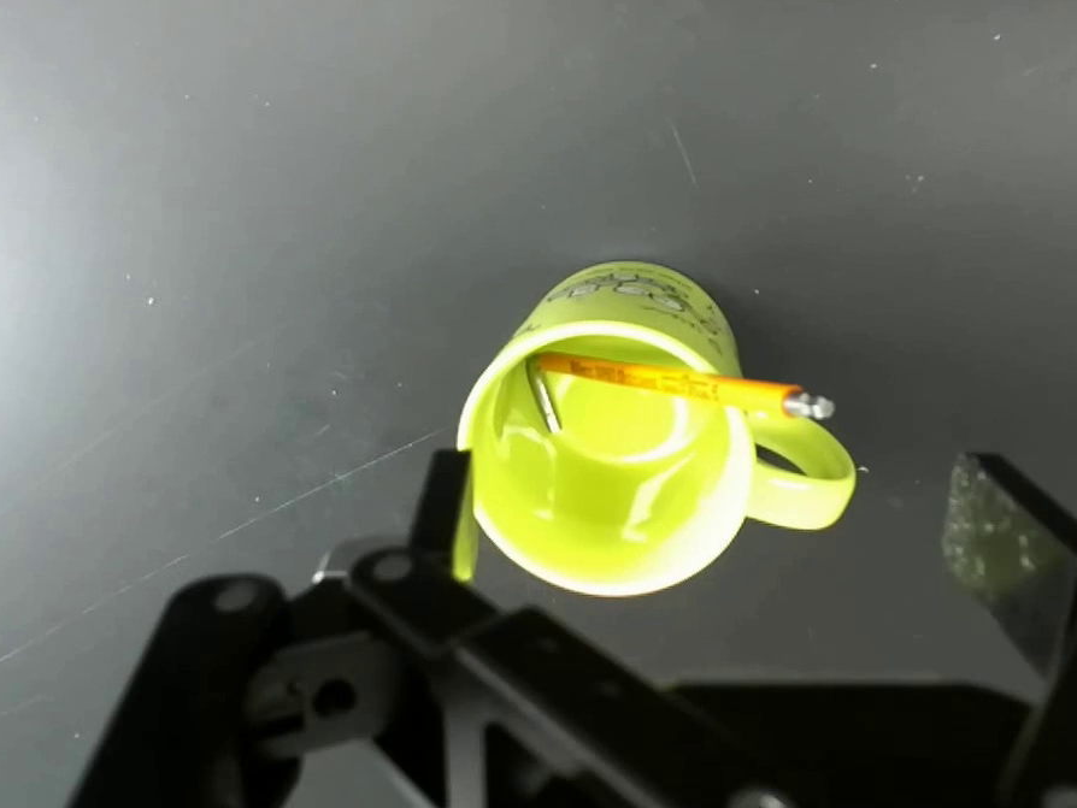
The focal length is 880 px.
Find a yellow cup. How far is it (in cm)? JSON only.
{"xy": [607, 519], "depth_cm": 30.4}
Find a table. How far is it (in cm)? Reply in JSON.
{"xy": [78, 243], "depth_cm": 36.6}
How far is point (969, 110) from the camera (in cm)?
29.9
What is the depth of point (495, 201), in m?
0.334
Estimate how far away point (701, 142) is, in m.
0.316
